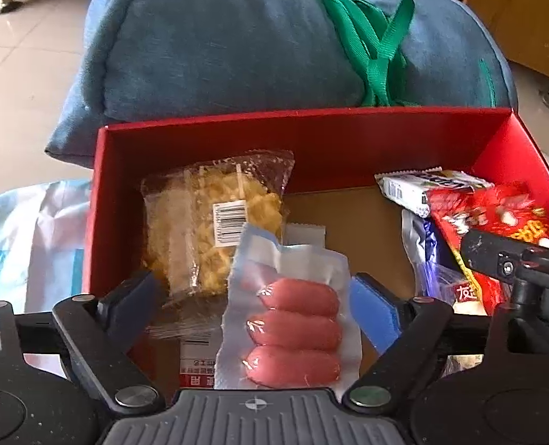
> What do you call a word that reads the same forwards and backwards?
A palindrome
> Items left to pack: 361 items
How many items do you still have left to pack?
I still have 361 items left to pack.
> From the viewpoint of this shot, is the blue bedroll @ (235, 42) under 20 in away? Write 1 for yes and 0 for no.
1
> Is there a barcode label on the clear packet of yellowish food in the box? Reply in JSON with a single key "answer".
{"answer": "yes"}
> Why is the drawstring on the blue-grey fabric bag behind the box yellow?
The drawstring on that bag is actually green, not yellow.
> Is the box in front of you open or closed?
The box is open at the top, with its contents showing.
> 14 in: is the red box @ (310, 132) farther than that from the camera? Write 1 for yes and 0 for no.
0
